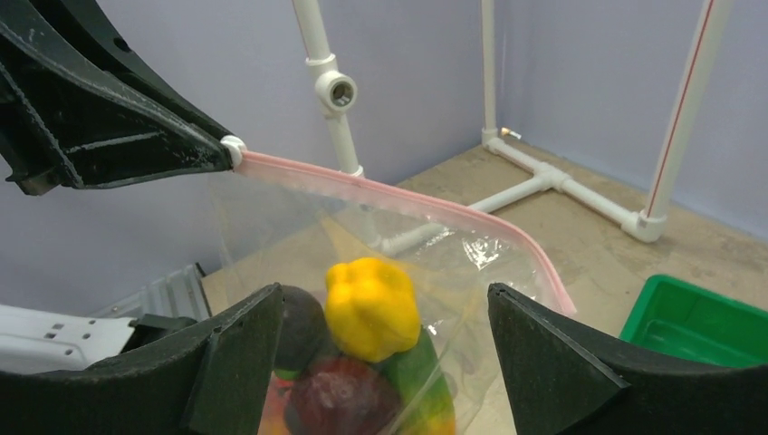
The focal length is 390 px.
distance from fingertips to the yellow pepper: 13.4 centimeters.
the food at (345, 402) distance from viewpoint: 27.6 centimeters.
the food at (345, 402) offset left or right: Left by 3.0 centimeters.
